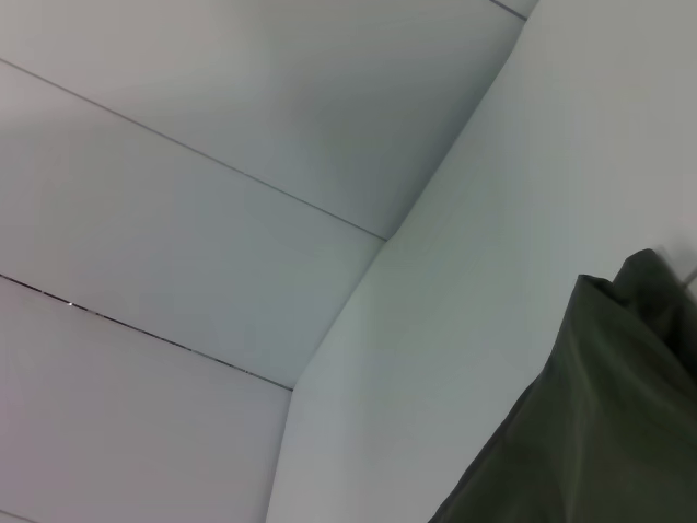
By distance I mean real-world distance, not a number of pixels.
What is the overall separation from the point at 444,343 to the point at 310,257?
46.6 centimetres

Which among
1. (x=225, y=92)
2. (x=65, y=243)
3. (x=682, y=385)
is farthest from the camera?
(x=65, y=243)

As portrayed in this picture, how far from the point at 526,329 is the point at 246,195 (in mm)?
610

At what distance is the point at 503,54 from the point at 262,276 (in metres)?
0.53

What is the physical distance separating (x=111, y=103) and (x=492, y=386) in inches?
27.33

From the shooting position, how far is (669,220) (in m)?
0.43

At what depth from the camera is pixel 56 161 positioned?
1008 mm

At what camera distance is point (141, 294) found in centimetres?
116.0

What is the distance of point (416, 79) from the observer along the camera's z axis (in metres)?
0.93

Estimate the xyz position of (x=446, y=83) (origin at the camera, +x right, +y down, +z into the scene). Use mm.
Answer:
(138, -250, 934)

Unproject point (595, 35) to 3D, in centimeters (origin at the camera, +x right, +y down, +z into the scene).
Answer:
(24.4, -22.3, 65.9)

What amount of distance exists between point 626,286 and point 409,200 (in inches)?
25.49

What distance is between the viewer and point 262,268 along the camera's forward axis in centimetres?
112.7

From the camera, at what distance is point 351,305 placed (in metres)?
1.14

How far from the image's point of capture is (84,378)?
3.633 ft

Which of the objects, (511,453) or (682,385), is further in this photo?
(511,453)

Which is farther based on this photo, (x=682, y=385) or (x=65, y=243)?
(x=65, y=243)

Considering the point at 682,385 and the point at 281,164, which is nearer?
the point at 682,385

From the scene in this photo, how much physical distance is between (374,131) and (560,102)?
35.4 centimetres

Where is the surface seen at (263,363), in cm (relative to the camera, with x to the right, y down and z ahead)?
(-16.2, 19.4, 125.9)

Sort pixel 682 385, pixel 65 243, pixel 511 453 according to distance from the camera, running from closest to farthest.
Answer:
pixel 682 385 < pixel 511 453 < pixel 65 243

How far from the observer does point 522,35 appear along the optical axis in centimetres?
89.4

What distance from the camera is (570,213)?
1.806 ft
